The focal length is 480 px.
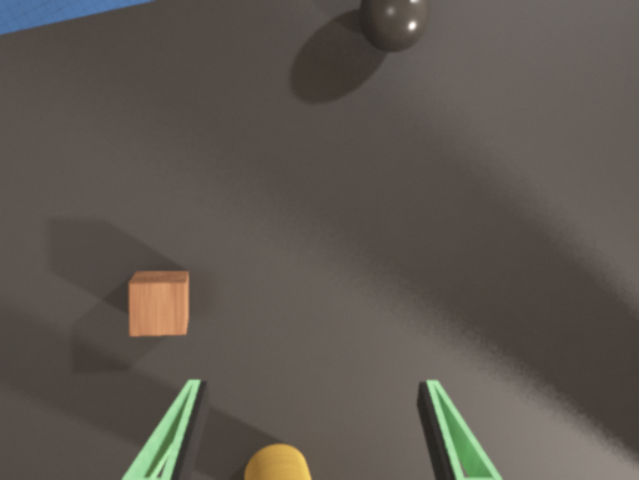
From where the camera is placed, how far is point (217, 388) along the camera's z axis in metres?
0.224

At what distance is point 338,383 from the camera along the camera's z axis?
23.7 cm

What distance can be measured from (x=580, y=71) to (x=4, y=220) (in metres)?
0.274

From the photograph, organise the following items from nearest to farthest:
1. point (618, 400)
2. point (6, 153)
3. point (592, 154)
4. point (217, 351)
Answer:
point (6, 153)
point (217, 351)
point (592, 154)
point (618, 400)

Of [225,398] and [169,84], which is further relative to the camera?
[225,398]

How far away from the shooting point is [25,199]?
19.4cm

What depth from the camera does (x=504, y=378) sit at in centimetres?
25.9

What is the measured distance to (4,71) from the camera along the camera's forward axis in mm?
186

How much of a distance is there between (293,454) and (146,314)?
101 mm

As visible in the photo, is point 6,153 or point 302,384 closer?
point 6,153

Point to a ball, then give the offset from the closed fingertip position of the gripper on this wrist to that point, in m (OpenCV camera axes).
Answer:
[395, 23], offset (0.031, -0.126, 0.062)

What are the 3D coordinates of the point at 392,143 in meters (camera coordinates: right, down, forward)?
(0.034, -0.045, 0.224)

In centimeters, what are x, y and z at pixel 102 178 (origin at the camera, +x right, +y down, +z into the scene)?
(-9.0, -2.6, 19.9)

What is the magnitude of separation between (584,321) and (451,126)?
5.29 inches

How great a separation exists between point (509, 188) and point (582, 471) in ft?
0.579

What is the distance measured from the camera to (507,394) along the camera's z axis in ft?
0.855

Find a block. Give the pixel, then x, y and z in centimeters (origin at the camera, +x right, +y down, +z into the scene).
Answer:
[159,303], at (-6.4, 2.5, 19.1)

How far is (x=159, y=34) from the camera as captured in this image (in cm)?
19.6

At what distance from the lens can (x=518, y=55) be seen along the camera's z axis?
9.12 inches
